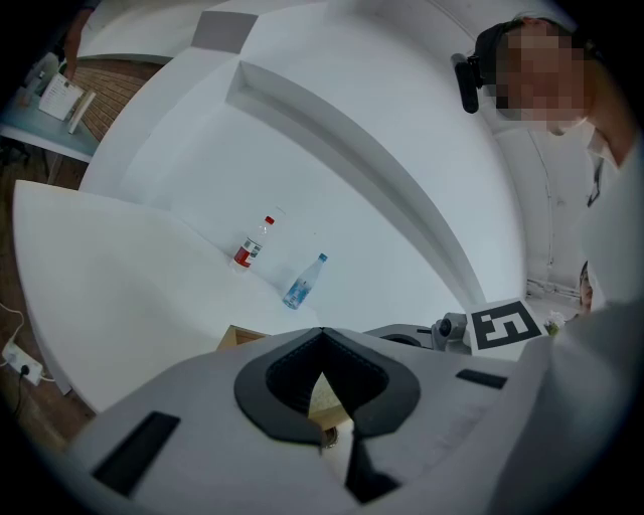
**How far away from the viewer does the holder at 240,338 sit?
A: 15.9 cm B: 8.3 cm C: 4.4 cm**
A

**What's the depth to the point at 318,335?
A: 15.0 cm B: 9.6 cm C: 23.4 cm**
B

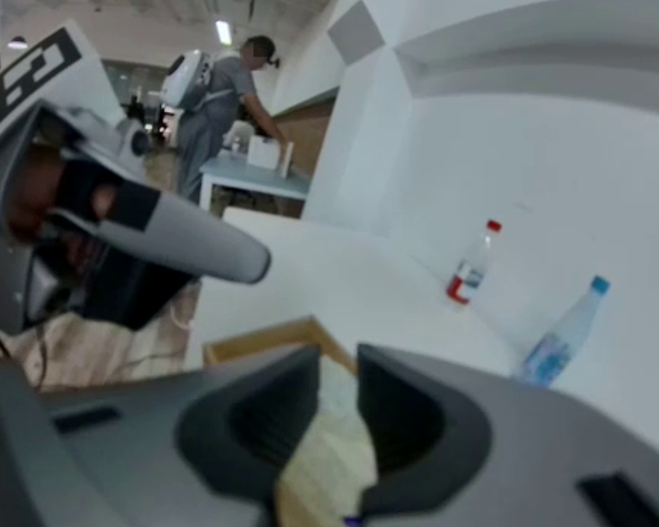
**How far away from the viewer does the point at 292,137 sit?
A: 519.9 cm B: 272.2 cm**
B

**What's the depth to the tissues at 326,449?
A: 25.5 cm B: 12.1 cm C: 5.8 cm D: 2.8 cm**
B

